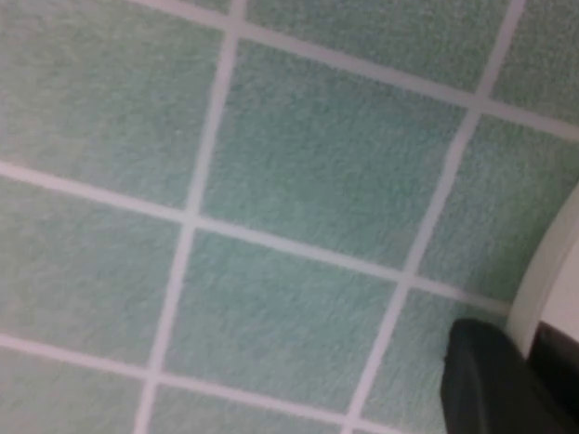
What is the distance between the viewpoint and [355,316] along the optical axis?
12.8cm

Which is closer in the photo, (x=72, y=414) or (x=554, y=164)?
(x=554, y=164)

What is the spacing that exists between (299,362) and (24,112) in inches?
3.14

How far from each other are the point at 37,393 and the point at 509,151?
0.394 ft

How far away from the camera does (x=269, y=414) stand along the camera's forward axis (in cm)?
13.6

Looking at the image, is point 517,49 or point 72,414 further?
point 72,414

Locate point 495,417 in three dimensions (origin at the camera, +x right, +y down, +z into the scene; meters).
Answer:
(0.028, 0.027, 0.077)

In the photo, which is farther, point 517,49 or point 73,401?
point 73,401

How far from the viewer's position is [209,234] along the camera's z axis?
0.401 feet

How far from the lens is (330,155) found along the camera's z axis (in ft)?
0.38

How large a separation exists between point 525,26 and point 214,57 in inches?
2.36

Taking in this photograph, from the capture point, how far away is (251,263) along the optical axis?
4.89 inches

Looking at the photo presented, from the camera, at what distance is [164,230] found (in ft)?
0.40

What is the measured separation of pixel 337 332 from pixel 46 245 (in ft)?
0.22

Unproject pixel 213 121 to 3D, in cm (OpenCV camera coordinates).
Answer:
(-1.5, -1.9, 11.5)

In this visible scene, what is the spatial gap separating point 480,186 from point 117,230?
77 mm

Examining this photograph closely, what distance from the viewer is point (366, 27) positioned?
0.11m

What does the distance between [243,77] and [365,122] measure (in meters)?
0.03

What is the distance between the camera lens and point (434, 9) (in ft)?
0.35

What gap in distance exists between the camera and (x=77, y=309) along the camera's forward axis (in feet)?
0.42

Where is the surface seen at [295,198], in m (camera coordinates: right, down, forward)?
(0.001, -0.004, 0.120)
